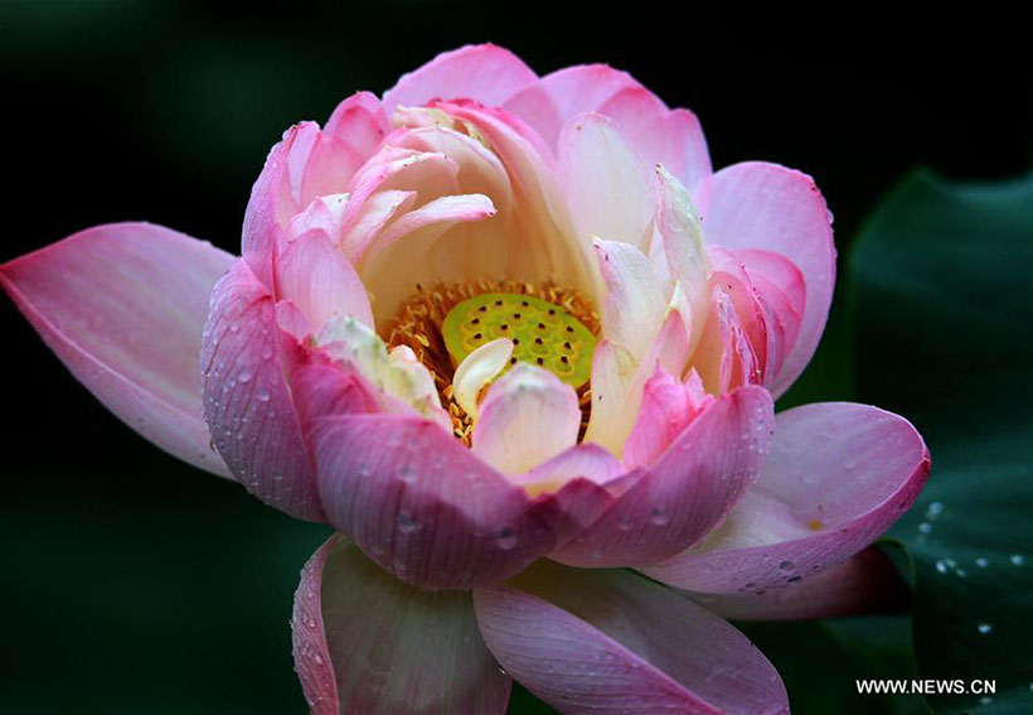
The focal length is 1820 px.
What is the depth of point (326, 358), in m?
0.29
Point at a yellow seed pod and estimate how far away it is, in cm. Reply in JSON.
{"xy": [525, 332], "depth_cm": 34.4}
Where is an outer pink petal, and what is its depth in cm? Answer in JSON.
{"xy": [810, 501], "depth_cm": 31.9}
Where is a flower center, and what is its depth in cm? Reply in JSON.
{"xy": [498, 315], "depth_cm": 34.8}
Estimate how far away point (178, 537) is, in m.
0.40
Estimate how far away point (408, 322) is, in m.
0.35
